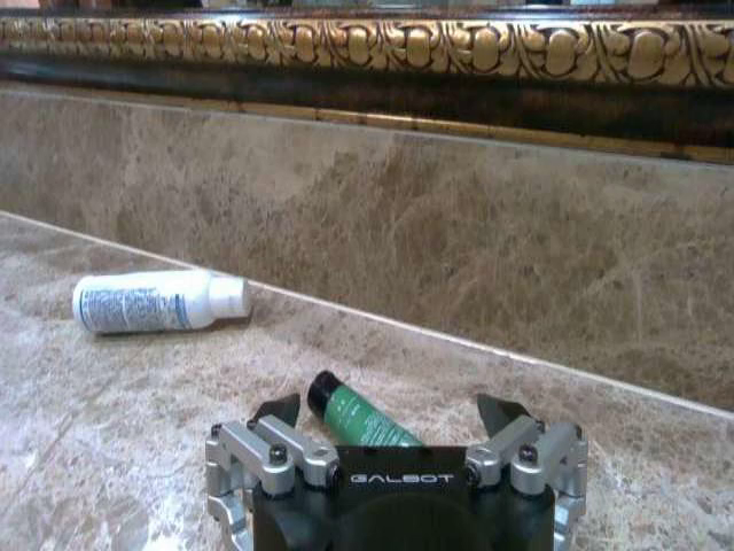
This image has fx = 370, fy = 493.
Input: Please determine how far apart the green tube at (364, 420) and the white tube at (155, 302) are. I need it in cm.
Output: 19.4 cm
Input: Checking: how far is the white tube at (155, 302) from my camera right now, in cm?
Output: 30.2 cm
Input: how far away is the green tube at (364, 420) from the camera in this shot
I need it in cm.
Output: 22.6 cm
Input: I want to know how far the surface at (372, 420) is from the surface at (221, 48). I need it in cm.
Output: 22.6 cm
